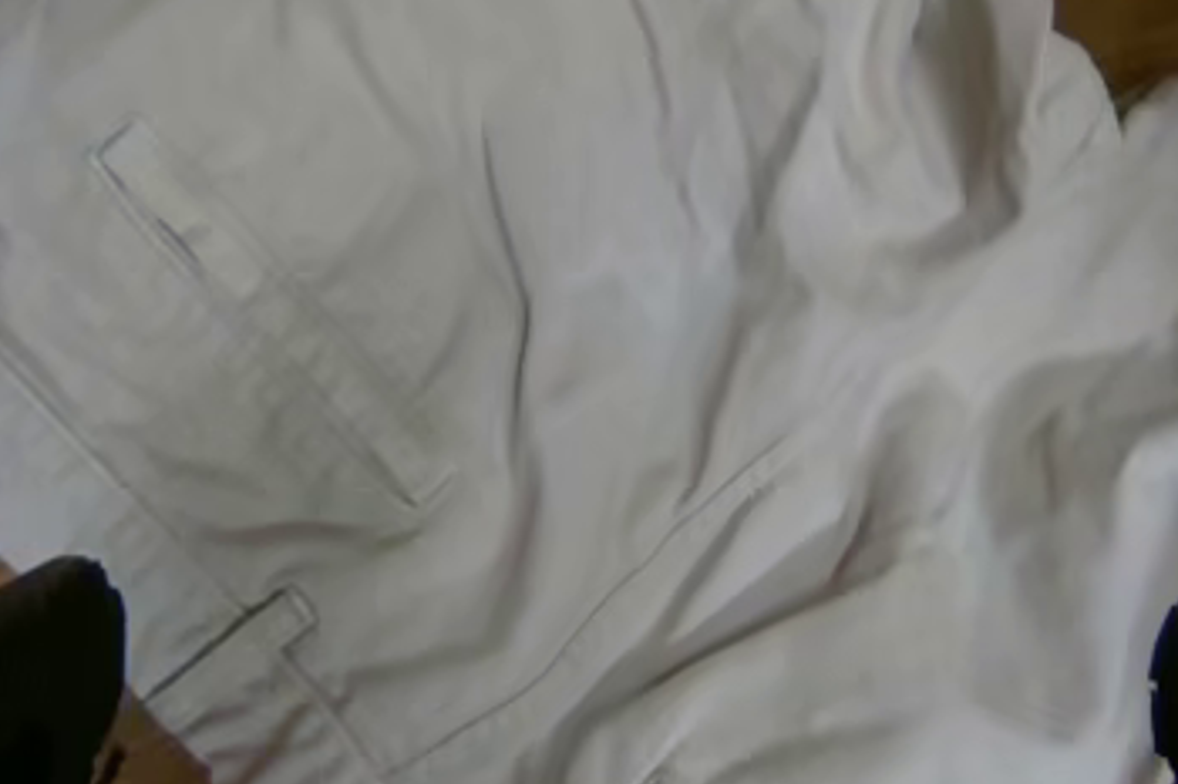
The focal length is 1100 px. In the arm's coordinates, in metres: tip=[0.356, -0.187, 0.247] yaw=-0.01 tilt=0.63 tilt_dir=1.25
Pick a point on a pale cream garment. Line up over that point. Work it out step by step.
Pale cream garment: pixel (513, 254)
Going straight down, the gripper lands at: (463, 455)
Offset right in the image ≈ 0.013 m
Offset up in the image ≈ 0.064 m
Image right, in the arm's axes = (cos(yaw), sin(yaw)) = (cos(-0.01), sin(-0.01)) = (1.000, -0.010)
Image up, in the arm's axes = (-sin(yaw), cos(yaw)) = (0.010, 1.000)
Move = offset right × image right + offset up × image up = 0.013 × (1.000, -0.010) + 0.064 × (0.010, 1.000) = (0.014, 0.064) m
Goal = tip + move = (0.356, -0.187) + (0.014, 0.064) = (0.370, -0.123) m
Distance to move = √(0.014² + 0.064²) = 0.066 m
Lined up before moving (within 0.02 m)? 0.066 ≥ 0.02, so no
